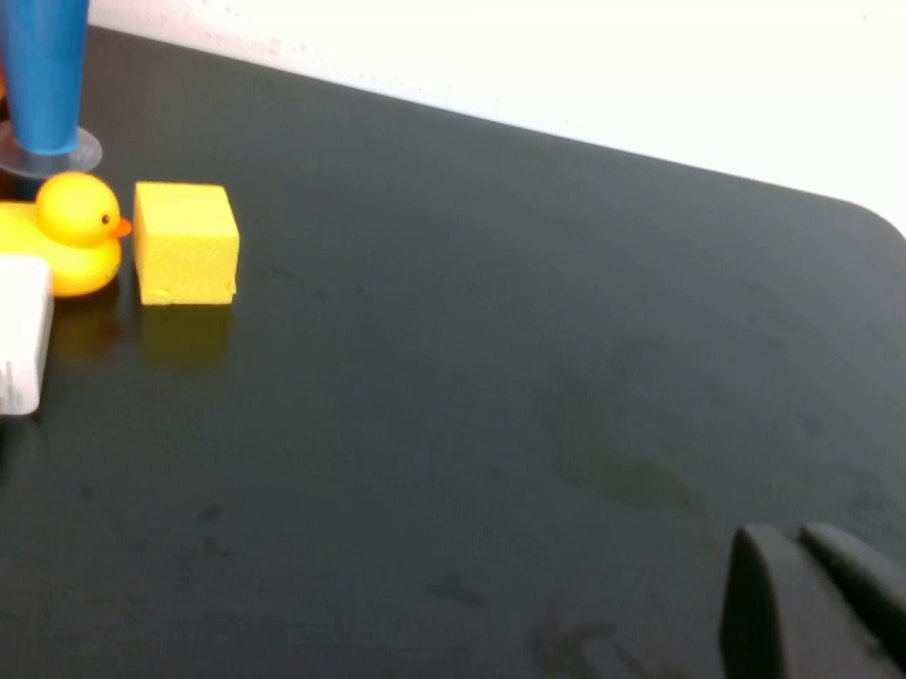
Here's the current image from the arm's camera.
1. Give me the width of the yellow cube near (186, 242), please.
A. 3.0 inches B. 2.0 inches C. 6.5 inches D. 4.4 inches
B
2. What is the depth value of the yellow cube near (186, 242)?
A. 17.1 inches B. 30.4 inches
A
